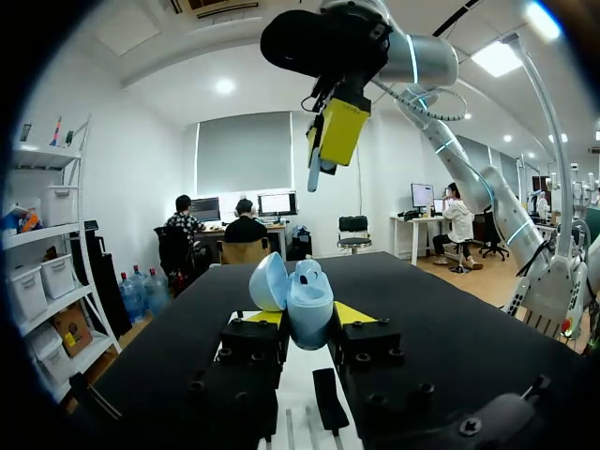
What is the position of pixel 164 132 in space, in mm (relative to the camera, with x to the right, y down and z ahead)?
(-2110, -1399, 2042)

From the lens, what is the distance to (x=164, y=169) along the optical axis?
216.3 centimetres

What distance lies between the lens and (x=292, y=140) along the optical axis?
2797 mm

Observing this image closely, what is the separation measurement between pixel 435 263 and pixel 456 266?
350 mm

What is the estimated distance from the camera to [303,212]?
9.479 ft

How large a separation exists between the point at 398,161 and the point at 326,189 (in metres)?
1.246

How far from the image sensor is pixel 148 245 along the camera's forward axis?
1.838 m

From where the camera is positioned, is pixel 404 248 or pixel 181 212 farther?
pixel 404 248

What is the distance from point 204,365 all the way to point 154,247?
8.366 ft

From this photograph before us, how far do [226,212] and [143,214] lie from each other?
125.7 cm

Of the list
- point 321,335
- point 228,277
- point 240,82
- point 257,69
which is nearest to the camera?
point 321,335

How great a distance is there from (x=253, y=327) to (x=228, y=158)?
10.174 feet

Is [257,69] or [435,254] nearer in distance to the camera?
[257,69]

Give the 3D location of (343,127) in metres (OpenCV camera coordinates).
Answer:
(0.021, -0.061, 0.107)

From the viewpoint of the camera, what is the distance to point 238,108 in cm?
240.5

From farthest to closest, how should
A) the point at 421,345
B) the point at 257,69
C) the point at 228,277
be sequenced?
1. the point at 257,69
2. the point at 228,277
3. the point at 421,345

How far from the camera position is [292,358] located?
0.217 meters

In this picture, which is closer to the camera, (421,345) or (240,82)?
(421,345)

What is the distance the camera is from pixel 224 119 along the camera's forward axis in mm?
2636

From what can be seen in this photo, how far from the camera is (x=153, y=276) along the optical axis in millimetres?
1395

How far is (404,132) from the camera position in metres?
2.723

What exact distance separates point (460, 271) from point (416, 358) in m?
2.513

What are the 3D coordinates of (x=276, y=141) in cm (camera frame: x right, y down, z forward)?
(-50.9, -133.4, 277.0)
